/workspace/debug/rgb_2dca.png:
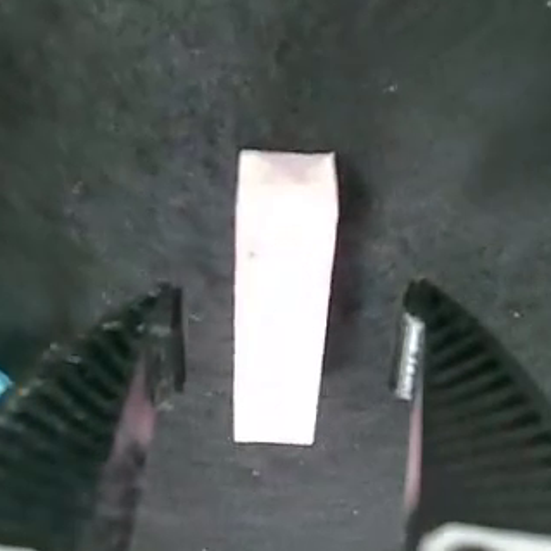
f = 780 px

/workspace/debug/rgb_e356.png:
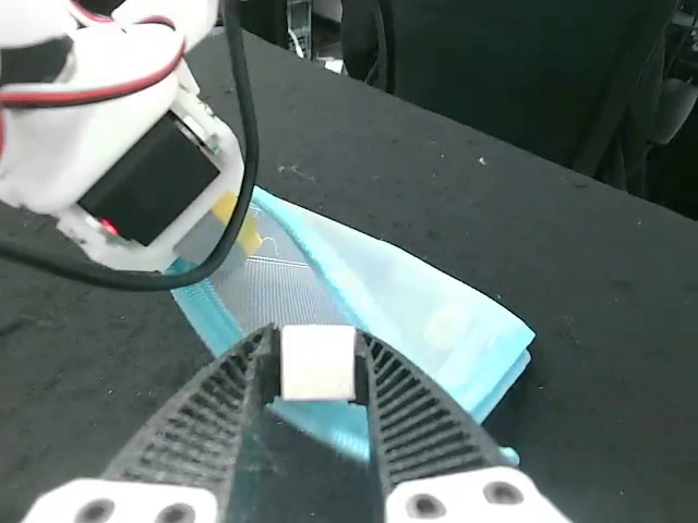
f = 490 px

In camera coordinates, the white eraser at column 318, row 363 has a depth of 125 mm.
